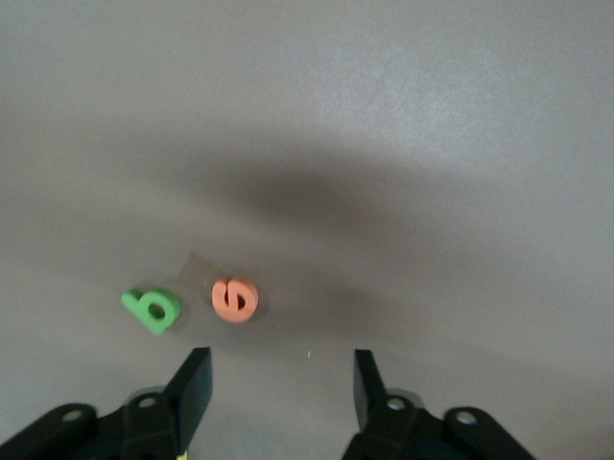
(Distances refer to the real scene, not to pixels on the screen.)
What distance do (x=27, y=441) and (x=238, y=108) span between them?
158 mm

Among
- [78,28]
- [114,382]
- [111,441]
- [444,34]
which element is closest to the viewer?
[111,441]

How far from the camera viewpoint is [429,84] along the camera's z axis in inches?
7.03

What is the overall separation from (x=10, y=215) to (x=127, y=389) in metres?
0.13

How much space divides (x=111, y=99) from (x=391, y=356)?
0.701 feet

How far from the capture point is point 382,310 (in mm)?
210

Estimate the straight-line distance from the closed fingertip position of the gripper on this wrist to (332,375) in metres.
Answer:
0.07

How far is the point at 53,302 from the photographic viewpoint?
0.784ft

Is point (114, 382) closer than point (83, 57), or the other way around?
point (83, 57)

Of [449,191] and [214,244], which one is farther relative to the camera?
[214,244]

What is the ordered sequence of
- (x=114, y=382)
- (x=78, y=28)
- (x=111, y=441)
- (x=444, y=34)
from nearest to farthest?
(x=111, y=441), (x=444, y=34), (x=78, y=28), (x=114, y=382)

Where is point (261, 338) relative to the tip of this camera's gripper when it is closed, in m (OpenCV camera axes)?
(-0.018, 0.005, 0.061)

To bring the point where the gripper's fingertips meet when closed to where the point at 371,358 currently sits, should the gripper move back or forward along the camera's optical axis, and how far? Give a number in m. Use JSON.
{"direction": "back", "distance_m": 0.019}

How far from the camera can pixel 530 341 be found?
7.98 inches

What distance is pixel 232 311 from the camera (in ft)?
0.70

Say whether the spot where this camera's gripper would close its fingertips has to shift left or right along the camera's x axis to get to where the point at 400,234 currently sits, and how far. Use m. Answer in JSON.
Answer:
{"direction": "right", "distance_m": 0.059}

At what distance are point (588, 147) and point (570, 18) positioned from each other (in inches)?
2.30

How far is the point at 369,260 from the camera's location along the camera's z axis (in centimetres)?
20.4

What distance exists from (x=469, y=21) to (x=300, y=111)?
0.09 m

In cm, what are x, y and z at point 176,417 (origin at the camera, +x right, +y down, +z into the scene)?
(-4.2, 5.9, 11.7)

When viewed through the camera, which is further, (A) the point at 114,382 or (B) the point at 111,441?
(A) the point at 114,382

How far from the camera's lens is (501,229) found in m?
0.19

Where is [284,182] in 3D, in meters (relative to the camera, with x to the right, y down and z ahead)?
(-0.013, -0.026, 0.200)

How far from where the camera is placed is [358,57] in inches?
7.09

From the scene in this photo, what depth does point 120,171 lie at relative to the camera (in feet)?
0.69

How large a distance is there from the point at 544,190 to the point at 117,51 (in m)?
0.23

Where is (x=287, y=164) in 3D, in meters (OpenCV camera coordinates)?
(-0.012, -0.036, 0.197)
